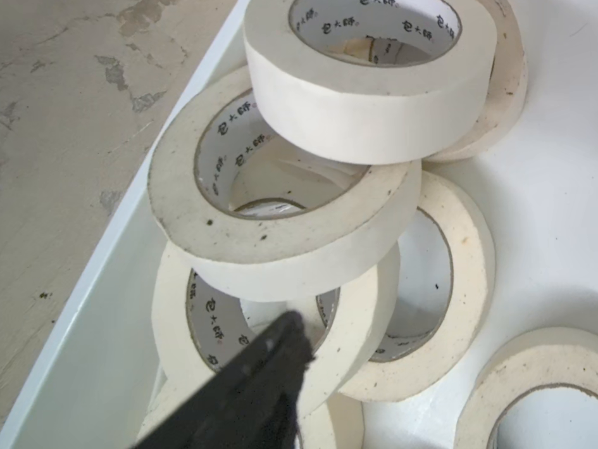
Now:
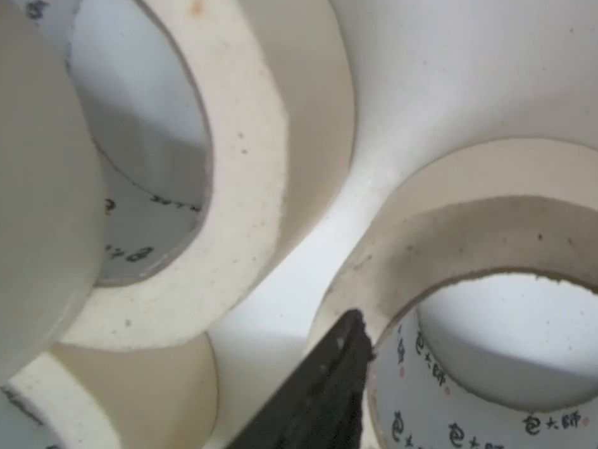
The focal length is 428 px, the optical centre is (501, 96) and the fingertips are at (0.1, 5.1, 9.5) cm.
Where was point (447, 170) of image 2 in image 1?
[540, 334]
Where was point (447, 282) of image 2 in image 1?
[542, 385]
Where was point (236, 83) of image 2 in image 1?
[471, 272]
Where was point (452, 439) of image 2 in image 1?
out of view
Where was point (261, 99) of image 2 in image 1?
[478, 281]
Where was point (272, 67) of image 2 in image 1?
[485, 268]
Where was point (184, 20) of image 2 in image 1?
[457, 244]
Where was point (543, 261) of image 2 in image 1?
[584, 383]
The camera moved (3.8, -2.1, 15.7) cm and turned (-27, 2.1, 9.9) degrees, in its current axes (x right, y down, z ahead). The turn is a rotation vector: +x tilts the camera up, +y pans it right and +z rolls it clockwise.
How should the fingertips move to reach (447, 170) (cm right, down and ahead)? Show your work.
Same point in image 1: (540, 334)
Lens distortion: small
Corrected for the turn = (540, 334) rotated by (27, -2.1, -9.9) degrees = (539, 105)
Disparity in x = 539 - 447 = 92 px
Pixels from centre = 539 - 501 = 38 px
Depth = (focal length * move right - pixels from centre * move ahead) / disparity = (428 * 3.8 - 38 * 15.7) / 92 = (1626.4 - 596.6) / 92 = 1029.8 / 92 = 11.2 cm
Right of the camera = (x - centre x) * depth / focal length = (447 - 501) * 11.2 / 428 = -1.4 cm
Down from the camera = (y - centre y) * depth / focal length = (170 - 96) * 11.2 / 428 = 1.9 cm
From the fingertips = (right, down, depth) - fingertips = (-1.4, 1.9, 11.2) - (0.1, 5.1, 9.5) = (-1.5, -3.2, 1.7) cm
Between the fingers? no
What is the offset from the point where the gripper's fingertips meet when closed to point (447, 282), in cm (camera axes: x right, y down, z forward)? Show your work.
Same point in image 1: (542, 385)
Lens distortion: small, but non-square pixels can throw off triangulation
Depth ~ 9.9 cm
Right of the camera ~ -1.3 cm
Down from the camera ~ 4.0 cm
From the fingertips = (right, down, depth) - fingertips = (-1.3, 4.0, 9.9) - (0.1, 5.1, 9.5) = (-1.4, -1.1, 0.4) cm
Between the fingers? maybe
